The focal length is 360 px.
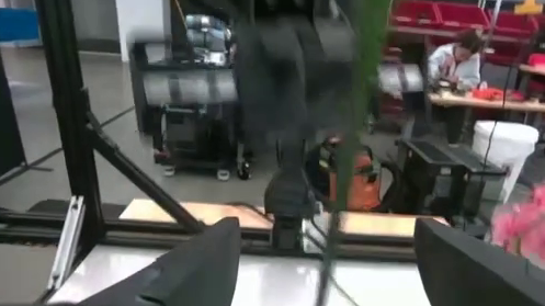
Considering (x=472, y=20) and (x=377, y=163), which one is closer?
(x=377, y=163)

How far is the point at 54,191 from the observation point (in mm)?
2605

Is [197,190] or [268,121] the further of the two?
[197,190]

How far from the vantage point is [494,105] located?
9.608 ft

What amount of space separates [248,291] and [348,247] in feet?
0.727

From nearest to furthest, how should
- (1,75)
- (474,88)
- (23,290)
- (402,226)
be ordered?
(23,290) < (402,226) < (1,75) < (474,88)

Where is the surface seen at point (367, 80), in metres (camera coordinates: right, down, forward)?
(0.041, -0.031, 0.150)

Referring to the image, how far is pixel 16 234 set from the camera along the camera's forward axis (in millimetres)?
675

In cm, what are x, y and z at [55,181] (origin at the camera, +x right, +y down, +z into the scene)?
(-162.5, 21.8, 273.3)

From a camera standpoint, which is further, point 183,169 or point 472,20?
point 472,20

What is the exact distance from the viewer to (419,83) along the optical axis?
22.5cm

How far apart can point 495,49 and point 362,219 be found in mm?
3715

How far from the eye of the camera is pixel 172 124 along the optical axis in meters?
2.904

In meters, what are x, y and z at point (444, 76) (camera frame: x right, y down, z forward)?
(1.617, -0.719, 3.251)

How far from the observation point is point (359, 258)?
2.195 ft

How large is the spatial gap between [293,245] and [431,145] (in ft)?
6.896

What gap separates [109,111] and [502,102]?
401.5 cm

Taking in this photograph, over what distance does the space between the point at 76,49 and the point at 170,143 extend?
8.141ft

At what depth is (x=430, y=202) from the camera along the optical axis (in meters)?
2.204

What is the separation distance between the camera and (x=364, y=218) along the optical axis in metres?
0.803

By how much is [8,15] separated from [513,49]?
201.00 inches

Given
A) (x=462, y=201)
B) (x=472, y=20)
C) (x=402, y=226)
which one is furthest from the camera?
(x=472, y=20)

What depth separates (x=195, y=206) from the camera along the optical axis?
82.2 centimetres
